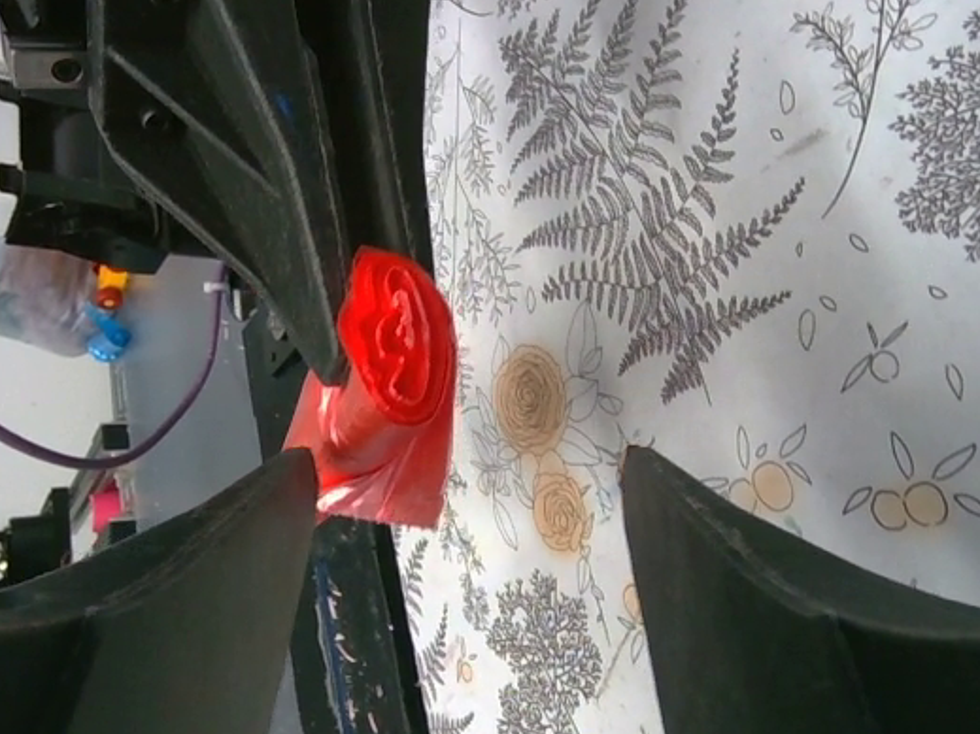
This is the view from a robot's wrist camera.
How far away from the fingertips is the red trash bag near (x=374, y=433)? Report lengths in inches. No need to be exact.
Estimated at 1 in.
